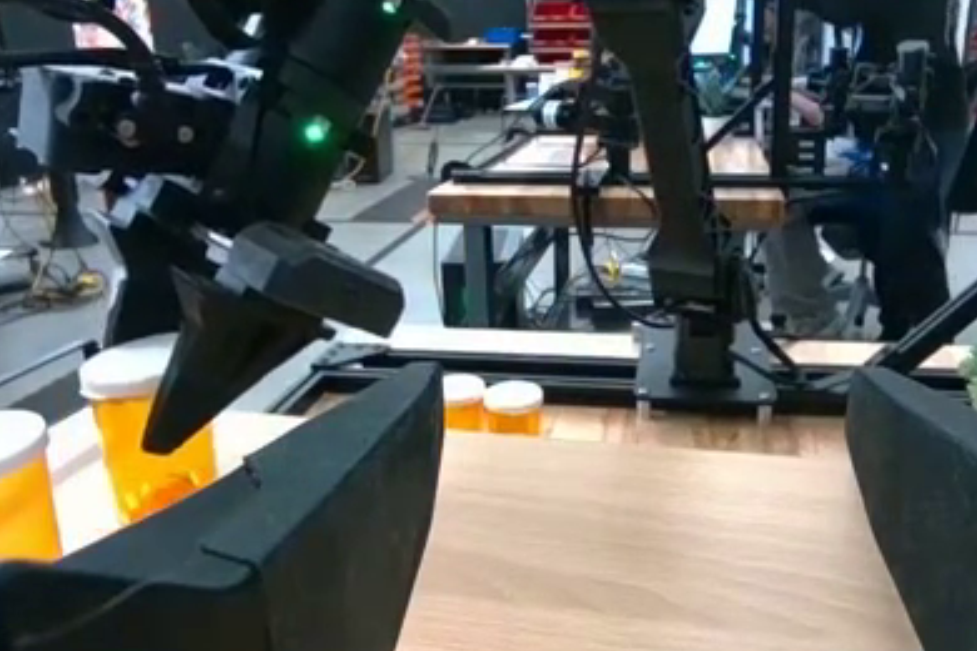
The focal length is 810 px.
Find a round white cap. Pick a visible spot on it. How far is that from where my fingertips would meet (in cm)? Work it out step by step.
Where the fingertips would meet: at (663, 406), depth ~ 11.0 cm
Round white cap: at (118, 374), depth ~ 30.7 cm
Forward = object depth - fingertip depth = 30.7 - 11.0 = 19.7 cm
Right of the fingertips ~ -18.9 cm
Down from the fingertips ~ 2.3 cm
Straight-line distance = sqrt(forward**2 + right**2 + down**2) = sqrt(19.7**2 + (-18.9)**2 + 2.3**2) = 27.4 cm
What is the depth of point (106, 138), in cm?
29.6
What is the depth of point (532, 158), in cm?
207.9
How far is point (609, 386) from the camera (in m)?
0.76
